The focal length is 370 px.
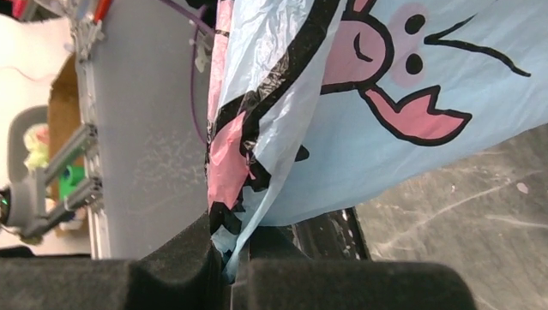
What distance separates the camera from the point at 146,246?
59.6 cm

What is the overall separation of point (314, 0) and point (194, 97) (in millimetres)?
485

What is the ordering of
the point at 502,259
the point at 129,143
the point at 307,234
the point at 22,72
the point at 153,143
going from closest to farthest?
the point at 502,259 → the point at 307,234 → the point at 153,143 → the point at 129,143 → the point at 22,72

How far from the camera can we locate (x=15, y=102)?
228.9cm

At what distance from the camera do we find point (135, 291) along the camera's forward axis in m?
0.033

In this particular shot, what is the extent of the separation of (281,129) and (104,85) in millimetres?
784

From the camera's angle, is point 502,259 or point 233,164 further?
point 502,259

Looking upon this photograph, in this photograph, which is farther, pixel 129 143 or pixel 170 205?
pixel 129 143

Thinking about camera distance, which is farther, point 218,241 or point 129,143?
point 129,143

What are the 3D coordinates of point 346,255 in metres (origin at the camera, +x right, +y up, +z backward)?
(0.069, -0.096, -0.362)

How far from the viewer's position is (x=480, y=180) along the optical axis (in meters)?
0.295

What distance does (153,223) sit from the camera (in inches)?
23.07

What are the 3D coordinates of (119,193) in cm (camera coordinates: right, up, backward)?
(-28.5, -7.0, -67.1)

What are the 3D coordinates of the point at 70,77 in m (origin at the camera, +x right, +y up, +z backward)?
(-0.665, 0.253, -1.171)

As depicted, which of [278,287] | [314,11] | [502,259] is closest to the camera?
[278,287]

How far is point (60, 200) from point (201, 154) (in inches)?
22.01

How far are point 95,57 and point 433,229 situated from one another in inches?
30.37

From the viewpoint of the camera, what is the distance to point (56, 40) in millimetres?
2653

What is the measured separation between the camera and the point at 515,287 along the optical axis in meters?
0.275

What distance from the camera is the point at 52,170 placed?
873 millimetres

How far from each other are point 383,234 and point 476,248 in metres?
0.074

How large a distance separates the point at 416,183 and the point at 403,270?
12.35 inches

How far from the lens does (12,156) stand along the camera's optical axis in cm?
123.2
